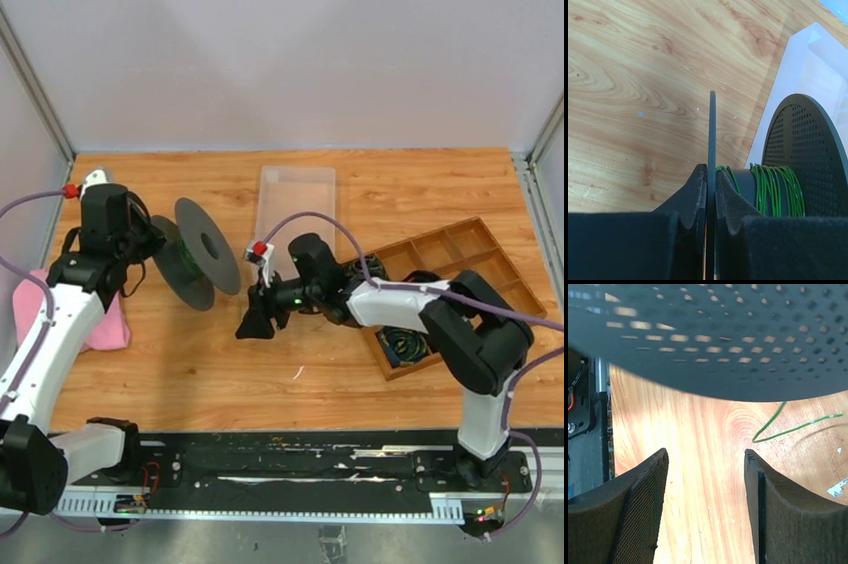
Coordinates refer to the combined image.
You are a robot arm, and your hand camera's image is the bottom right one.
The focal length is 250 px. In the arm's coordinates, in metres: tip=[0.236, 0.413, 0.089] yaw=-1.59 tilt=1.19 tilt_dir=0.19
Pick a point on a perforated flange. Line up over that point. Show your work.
Perforated flange: at (734, 336)
Going straight down, the gripper lands at: (752, 467)
Error right in the picture ≈ 0.053 m (measured in the arm's xy plane; from this camera angle, the point appears left of the landing spot)
Error up in the picture ≈ 0.018 m
Picture right, in the arm's axes = (cos(yaw), sin(yaw)) = (cos(-1.59), sin(-1.59)) = (-0.019, -1.000)
Picture up, in the arm's axes = (-sin(yaw), cos(yaw)) = (1.000, -0.019)
Move = error right * picture right + error up * picture up = 0.053 * (-0.019, -1.000) + 0.018 * (1.000, -0.019) = (0.017, -0.053) m
New position = tip + move = (0.236, 0.413) + (0.017, -0.053) = (0.253, 0.360) m
Distance to move = sqrt(0.017^2 + (-0.053)^2) = 0.056 m
Lined up already (within 0.02 m)? 0.056 >= 0.02, so no
